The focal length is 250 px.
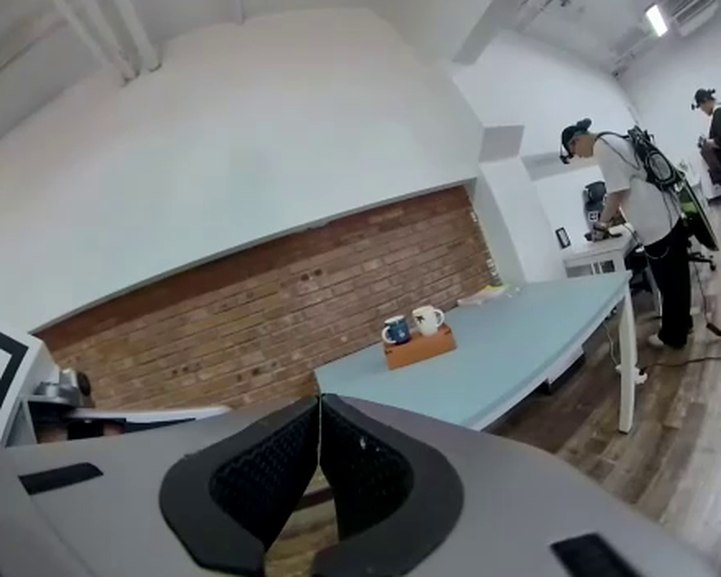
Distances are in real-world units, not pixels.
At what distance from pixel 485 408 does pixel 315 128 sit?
1.34m

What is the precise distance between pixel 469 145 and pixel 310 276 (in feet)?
3.93

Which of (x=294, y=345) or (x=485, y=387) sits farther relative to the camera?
(x=294, y=345)

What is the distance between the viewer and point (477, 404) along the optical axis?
52.5 centimetres

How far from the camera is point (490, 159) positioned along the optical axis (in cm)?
135.4

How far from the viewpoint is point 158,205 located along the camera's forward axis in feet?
2.90

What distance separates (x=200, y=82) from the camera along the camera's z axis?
96.9cm

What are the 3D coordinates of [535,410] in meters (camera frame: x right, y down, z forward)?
(0.877, 0.598, 1.070)

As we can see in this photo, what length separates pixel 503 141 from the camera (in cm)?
129.8

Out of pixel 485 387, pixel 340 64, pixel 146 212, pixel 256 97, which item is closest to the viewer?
pixel 485 387

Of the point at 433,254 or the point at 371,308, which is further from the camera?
the point at 433,254

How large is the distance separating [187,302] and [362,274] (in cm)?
89.4

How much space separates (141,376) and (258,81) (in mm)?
1730

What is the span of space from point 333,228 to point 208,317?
2.522 feet

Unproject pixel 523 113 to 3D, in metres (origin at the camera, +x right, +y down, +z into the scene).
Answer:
(1.138, -1.135, 1.338)

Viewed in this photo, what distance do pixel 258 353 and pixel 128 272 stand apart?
2.387 ft

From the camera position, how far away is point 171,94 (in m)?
0.92

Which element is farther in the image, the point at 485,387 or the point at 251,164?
the point at 251,164

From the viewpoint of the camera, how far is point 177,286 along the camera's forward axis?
1016 mm

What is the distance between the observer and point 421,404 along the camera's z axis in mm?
606

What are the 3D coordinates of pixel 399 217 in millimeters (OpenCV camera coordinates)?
(219, -393, 1360)

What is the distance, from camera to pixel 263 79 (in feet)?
3.51

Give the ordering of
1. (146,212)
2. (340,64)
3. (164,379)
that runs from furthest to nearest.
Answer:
(340,64) → (164,379) → (146,212)
